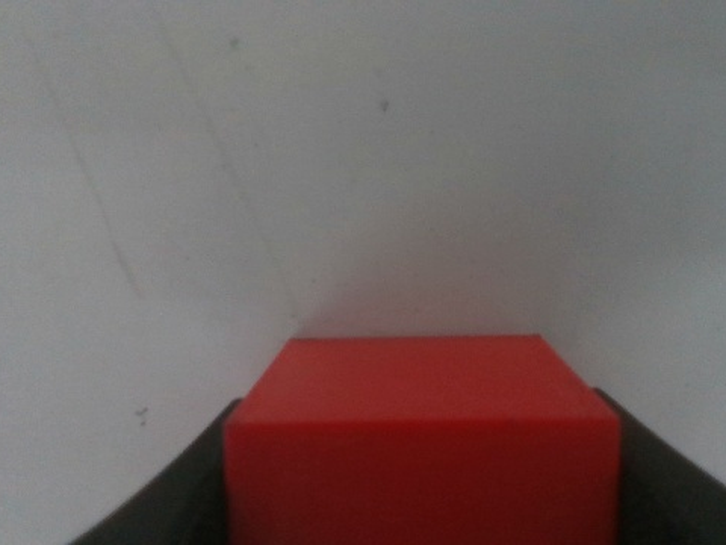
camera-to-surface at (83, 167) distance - 0.135 m
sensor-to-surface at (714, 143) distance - 0.146 m
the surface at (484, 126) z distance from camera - 0.142 m
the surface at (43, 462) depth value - 0.140 m
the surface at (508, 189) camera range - 0.144 m
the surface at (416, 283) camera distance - 0.144 m
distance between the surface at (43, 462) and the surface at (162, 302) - 0.040 m
